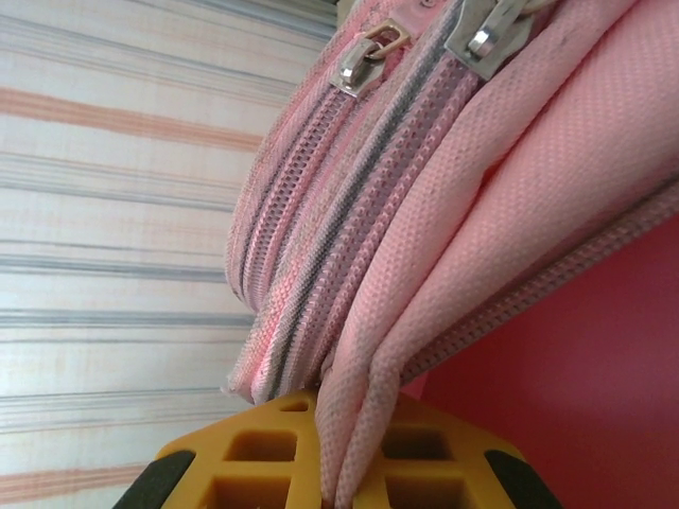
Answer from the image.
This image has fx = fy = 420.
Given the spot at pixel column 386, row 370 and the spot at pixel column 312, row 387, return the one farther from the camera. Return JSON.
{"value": "spot at pixel column 312, row 387"}
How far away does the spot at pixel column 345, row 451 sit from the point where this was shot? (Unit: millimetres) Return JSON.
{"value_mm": 61}
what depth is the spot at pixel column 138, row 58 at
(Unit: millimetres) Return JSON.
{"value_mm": 638}
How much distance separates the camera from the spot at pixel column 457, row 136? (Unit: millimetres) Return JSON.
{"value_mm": 61}
